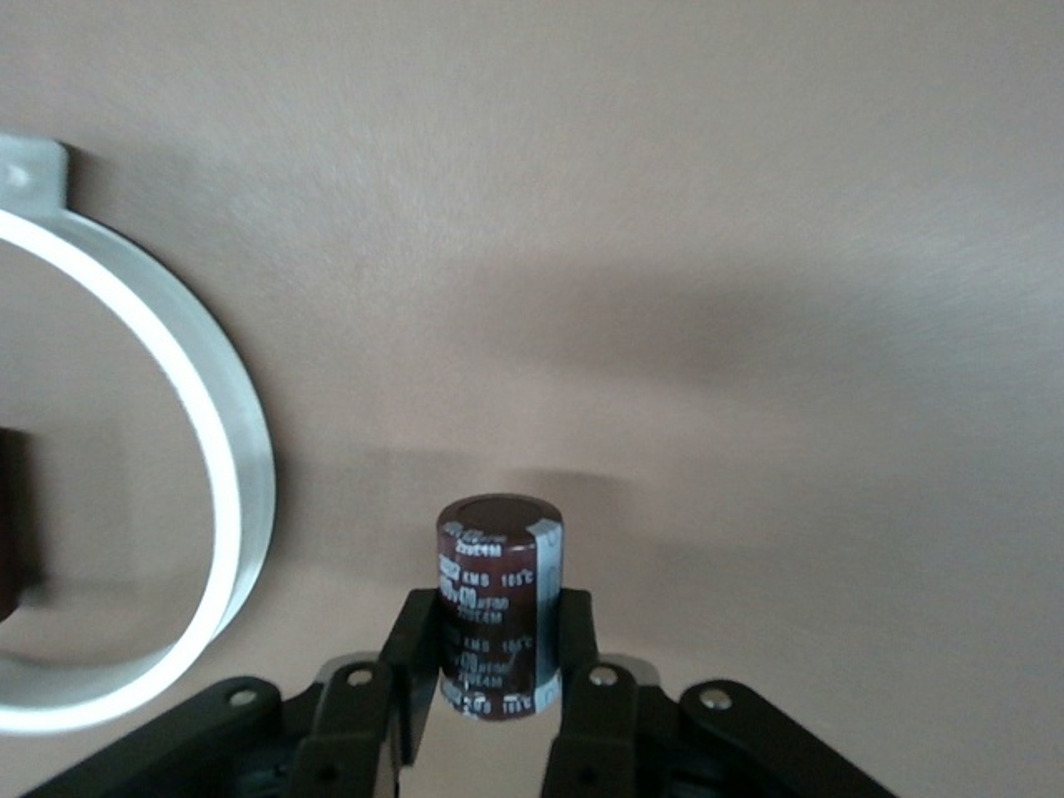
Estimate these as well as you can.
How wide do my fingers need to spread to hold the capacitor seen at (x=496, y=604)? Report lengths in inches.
1.0 inches or so.
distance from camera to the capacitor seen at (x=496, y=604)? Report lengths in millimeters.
142 millimeters.
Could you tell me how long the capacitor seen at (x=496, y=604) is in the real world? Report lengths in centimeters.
It's 5.3 centimeters long.
